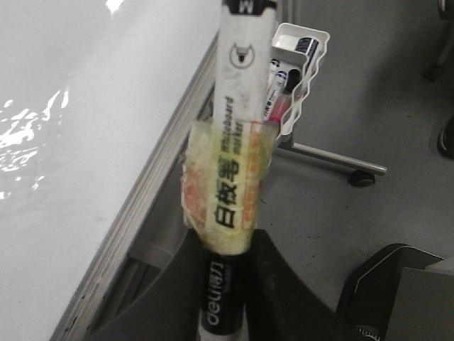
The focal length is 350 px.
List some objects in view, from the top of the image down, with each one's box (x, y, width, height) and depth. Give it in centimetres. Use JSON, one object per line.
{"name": "whiteboard", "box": [0, 0, 221, 341], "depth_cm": 22.0}
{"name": "white plastic basket", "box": [272, 23, 58, 113], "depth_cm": 56.9}
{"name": "black caster wheel", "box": [422, 63, 21, 19], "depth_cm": 125.9}
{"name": "black caster wheel", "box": [348, 170, 27, 18], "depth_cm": 109.4}

